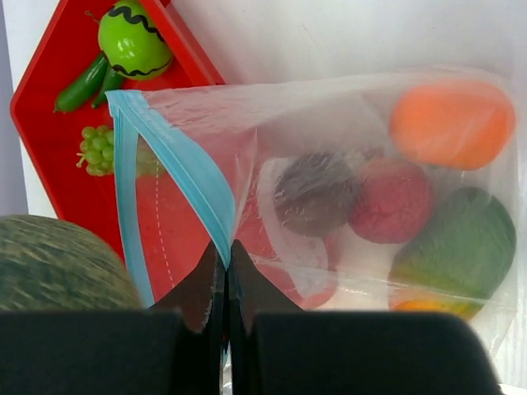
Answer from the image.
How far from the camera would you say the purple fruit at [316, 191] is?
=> 33.0 cm
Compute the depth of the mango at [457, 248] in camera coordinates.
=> 30.1 cm
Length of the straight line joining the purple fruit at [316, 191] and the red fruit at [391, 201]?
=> 6.3 cm
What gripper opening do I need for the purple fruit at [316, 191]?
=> 7.6 cm
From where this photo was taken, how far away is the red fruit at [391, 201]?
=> 31.1 cm
